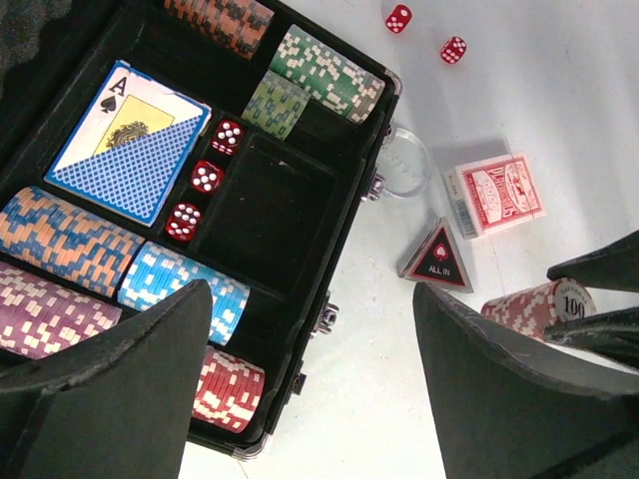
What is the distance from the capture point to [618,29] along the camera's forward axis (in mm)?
551

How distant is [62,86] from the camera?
0.246m

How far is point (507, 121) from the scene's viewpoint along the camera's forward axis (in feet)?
1.442

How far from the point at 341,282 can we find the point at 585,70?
1.368 ft

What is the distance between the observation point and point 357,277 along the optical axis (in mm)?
341

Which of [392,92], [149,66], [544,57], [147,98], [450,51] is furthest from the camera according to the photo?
[544,57]

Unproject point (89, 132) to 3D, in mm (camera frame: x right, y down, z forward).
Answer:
(-140, -65, 257)

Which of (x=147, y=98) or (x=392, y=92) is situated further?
(x=392, y=92)

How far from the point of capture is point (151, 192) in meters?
0.264

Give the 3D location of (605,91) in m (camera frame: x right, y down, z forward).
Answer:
(0.345, -0.179, 0.516)

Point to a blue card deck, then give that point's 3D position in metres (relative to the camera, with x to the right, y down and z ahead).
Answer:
(129, 140), at (-0.118, -0.062, 0.265)

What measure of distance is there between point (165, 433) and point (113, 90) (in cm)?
23.5

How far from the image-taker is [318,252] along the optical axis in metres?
0.289

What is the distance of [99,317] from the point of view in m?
0.226

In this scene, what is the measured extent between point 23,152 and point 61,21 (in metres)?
0.085

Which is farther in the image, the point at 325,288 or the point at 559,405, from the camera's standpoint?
the point at 325,288

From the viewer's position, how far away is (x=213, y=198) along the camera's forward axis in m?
0.287

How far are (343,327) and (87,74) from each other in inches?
9.53
